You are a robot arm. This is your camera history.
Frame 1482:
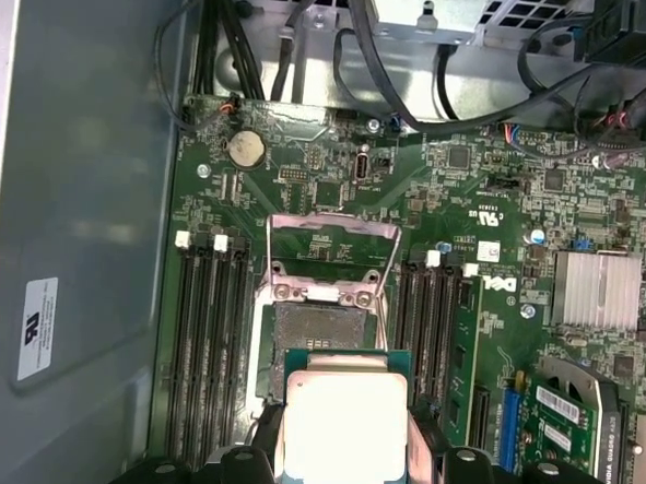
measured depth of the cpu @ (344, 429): 15 cm
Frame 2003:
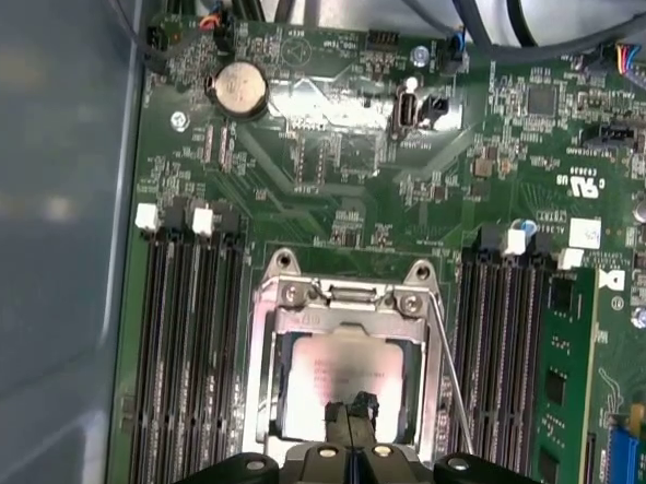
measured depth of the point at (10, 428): 12 cm
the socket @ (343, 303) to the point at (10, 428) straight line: 11 cm
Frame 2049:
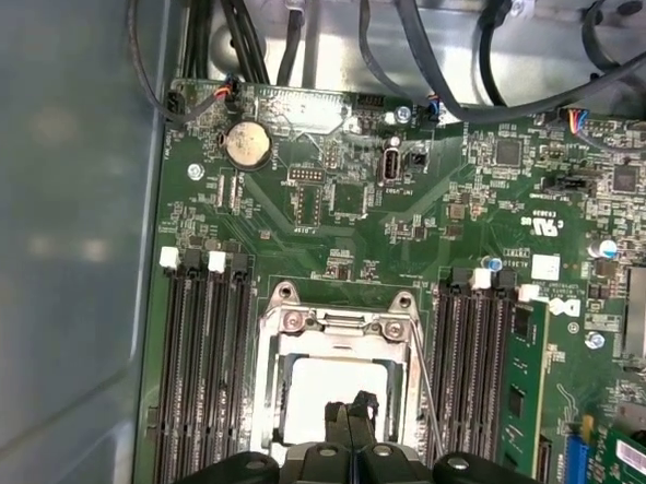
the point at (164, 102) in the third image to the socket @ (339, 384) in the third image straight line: 15 cm
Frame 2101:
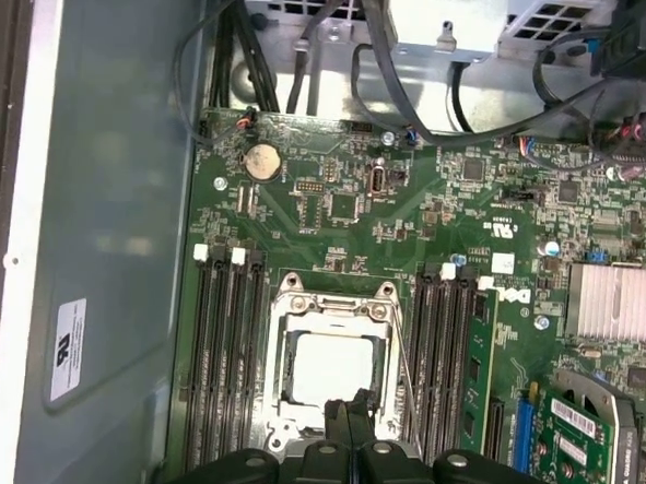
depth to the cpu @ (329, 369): 24 cm
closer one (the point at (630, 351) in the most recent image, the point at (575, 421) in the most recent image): the point at (575, 421) in the most recent image
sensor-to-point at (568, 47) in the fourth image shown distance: 27 cm
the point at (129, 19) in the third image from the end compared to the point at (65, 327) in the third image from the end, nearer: the point at (65, 327) in the third image from the end
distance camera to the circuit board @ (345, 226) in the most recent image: 25 cm
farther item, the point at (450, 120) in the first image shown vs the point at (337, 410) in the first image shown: the point at (450, 120) in the first image shown
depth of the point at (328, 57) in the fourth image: 27 cm
